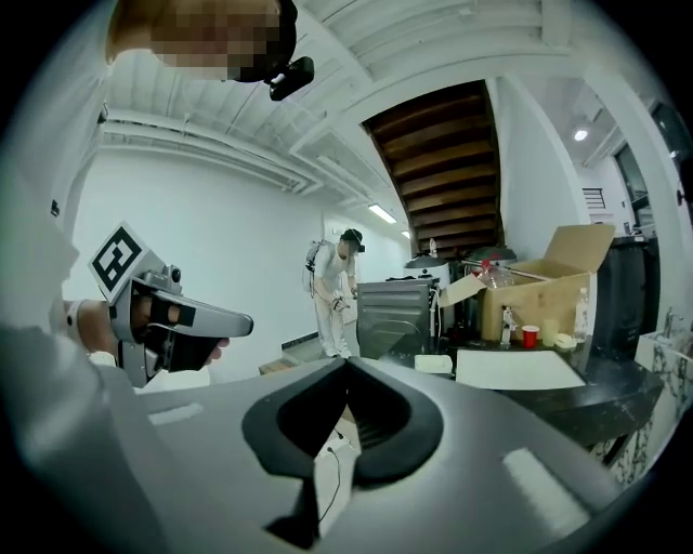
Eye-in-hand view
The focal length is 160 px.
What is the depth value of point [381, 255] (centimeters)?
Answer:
about 435.0 centimeters
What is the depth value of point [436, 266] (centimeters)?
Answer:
about 164.2 centimeters
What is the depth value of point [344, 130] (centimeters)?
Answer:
about 136.5 centimeters
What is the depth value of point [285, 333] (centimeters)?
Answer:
about 206.0 centimeters
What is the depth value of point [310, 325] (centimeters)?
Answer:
about 240.7 centimeters
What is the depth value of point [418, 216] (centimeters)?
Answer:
about 228.7 centimeters
